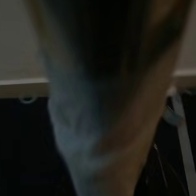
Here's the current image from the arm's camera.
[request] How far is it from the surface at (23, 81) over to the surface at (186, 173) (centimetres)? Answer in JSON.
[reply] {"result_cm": 59.3}
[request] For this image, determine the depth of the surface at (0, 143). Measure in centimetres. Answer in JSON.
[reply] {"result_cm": 81.7}
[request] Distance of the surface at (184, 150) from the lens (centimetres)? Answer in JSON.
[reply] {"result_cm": 79.6}
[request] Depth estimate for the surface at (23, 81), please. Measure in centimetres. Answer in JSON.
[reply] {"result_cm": 82.5}
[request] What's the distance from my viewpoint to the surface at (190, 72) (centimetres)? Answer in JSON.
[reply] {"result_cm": 80.6}
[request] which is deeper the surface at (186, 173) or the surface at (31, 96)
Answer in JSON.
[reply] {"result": "surface at (31, 96)"}
